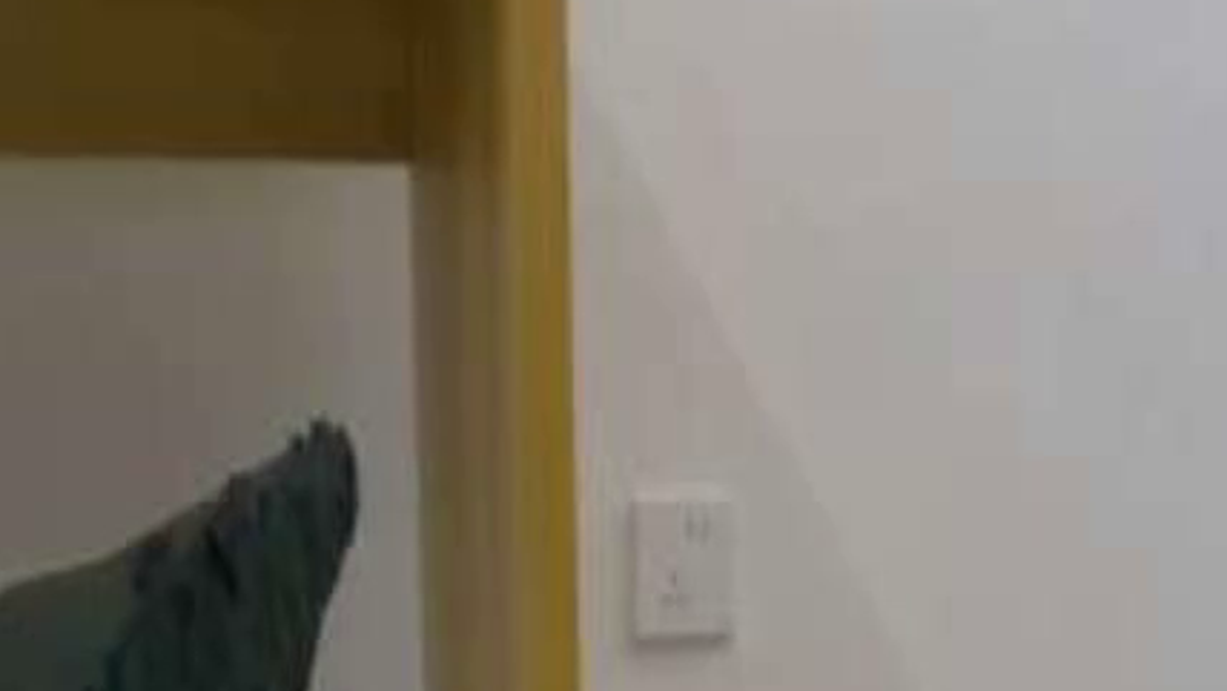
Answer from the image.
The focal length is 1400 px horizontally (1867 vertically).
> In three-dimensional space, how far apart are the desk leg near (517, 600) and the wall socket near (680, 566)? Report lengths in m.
0.512 m
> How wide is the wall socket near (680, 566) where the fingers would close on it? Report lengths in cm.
8.6 cm
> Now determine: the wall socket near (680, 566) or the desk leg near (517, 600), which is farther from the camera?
The wall socket
